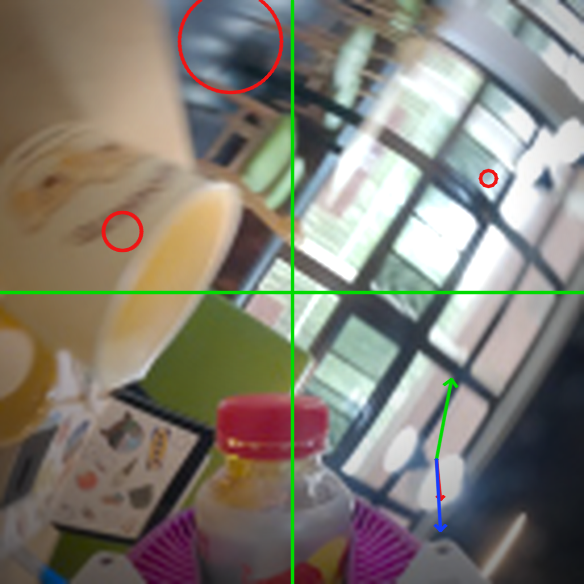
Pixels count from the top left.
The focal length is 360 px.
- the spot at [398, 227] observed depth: 10 feet
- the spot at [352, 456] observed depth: 9 feet
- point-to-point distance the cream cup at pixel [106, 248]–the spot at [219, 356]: 3 feet
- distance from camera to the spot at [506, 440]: 9 feet
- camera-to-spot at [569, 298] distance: 9 feet
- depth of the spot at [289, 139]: 6 feet
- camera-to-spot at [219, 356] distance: 3 feet
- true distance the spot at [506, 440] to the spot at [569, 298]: 5 feet
